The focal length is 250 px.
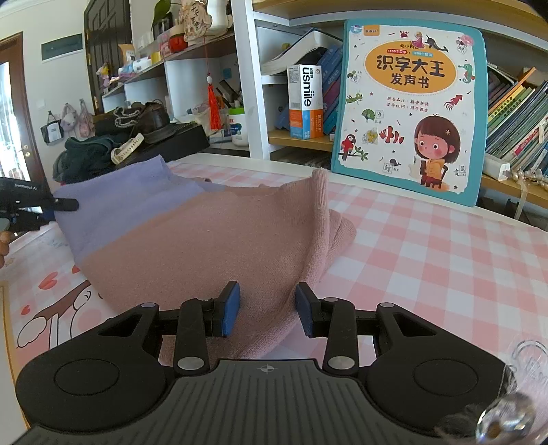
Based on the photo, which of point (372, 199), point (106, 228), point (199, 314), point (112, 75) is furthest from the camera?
point (112, 75)

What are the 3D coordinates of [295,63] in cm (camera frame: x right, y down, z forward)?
(5.9, -31.4, 41.5)

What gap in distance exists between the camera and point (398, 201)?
307 mm

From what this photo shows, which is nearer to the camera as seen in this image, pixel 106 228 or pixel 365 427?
pixel 365 427

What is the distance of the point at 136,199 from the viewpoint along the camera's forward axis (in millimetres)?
267

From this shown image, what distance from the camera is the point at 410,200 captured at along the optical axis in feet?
1.000

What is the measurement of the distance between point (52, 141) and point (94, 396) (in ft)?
8.697

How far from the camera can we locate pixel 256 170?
0.455m

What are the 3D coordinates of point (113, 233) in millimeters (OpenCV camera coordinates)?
(-155, 6, 230)

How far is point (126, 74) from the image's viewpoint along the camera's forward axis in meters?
0.808

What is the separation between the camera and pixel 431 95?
27.7 centimetres

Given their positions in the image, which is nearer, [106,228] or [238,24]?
[106,228]

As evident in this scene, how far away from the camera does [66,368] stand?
0.043 m

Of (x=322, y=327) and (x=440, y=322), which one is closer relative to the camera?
(x=322, y=327)

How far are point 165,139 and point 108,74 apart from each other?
5.299 ft

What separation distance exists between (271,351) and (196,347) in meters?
0.081

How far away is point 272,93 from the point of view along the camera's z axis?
19.87 inches

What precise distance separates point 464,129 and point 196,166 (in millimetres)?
502

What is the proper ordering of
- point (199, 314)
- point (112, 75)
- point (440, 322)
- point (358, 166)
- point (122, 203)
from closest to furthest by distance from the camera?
1. point (199, 314)
2. point (440, 322)
3. point (122, 203)
4. point (358, 166)
5. point (112, 75)

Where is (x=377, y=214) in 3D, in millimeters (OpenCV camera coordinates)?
(134, -16, 283)

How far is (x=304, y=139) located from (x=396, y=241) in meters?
0.300

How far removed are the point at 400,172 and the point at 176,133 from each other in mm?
534

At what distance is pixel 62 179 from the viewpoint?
1.615 feet
